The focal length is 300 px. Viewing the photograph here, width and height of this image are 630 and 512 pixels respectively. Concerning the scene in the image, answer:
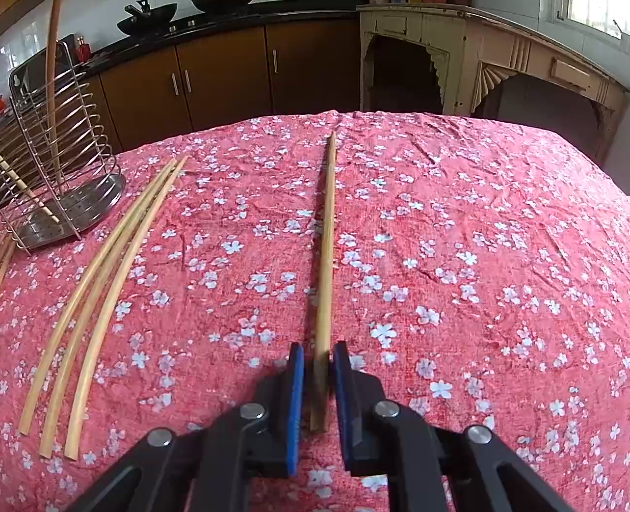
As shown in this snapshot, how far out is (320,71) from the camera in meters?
1.156

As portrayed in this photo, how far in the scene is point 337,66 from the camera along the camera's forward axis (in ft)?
3.752

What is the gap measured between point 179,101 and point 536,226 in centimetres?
136.7

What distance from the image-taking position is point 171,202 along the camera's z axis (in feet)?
0.712

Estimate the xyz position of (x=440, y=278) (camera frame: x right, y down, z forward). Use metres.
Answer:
(0.069, 0.011, 0.156)

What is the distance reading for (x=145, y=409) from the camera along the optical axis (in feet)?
0.352

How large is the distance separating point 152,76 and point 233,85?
368 millimetres

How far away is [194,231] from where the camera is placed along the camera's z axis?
191mm

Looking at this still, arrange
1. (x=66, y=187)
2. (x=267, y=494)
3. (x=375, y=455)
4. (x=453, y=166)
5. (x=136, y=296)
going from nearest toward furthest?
(x=375, y=455)
(x=267, y=494)
(x=136, y=296)
(x=453, y=166)
(x=66, y=187)

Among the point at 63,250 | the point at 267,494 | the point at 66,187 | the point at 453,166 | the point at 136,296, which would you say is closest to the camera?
the point at 267,494

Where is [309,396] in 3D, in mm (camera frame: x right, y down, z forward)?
(-2, 58, 114)

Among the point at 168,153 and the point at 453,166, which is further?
the point at 168,153

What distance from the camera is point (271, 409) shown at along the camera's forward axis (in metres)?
0.080

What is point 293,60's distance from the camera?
1096 millimetres

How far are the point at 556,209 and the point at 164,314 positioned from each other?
0.317m

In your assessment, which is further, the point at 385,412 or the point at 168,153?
the point at 168,153

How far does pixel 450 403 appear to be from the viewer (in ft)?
0.352

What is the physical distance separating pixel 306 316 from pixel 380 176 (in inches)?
5.53

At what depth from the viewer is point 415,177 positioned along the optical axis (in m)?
0.231

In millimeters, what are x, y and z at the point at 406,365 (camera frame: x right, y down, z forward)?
(40, 47, 122)

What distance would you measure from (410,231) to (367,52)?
1.173m

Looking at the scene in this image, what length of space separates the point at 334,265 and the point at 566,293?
6.05 inches

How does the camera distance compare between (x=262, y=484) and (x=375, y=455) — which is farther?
(x=262, y=484)
